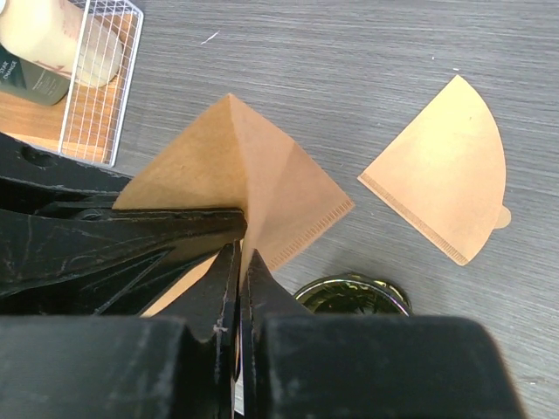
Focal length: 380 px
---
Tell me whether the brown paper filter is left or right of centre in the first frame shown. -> Right
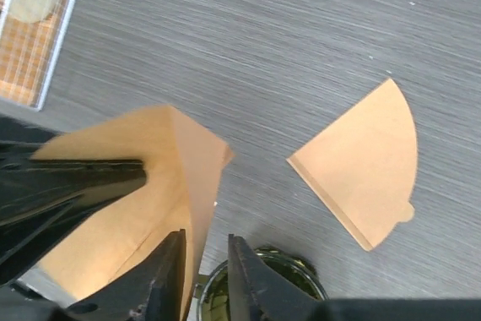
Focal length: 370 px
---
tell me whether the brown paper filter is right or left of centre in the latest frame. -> Right
